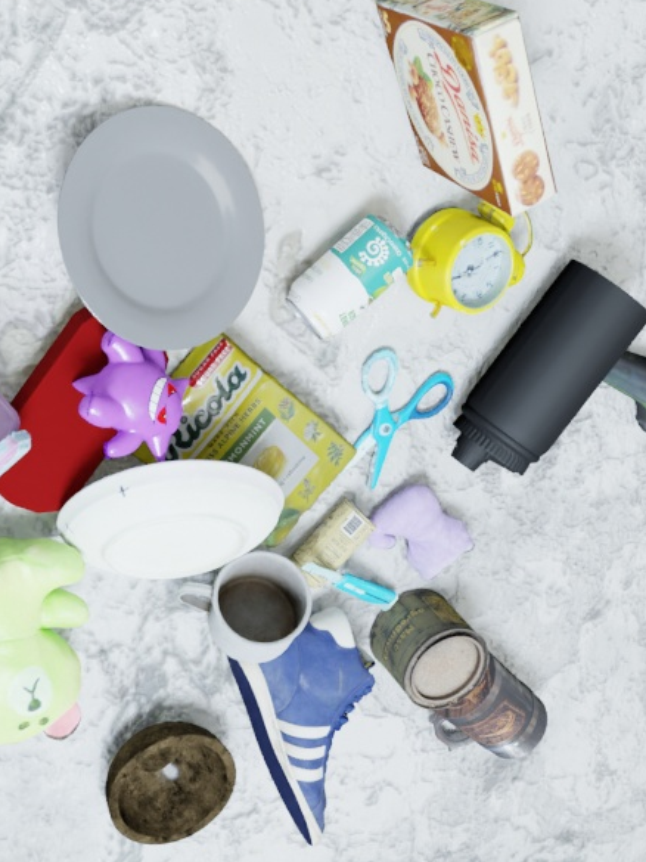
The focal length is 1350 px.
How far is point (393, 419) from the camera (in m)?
1.190
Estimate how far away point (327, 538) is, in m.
1.188
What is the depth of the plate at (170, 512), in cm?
107.7
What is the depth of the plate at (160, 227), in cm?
99.9
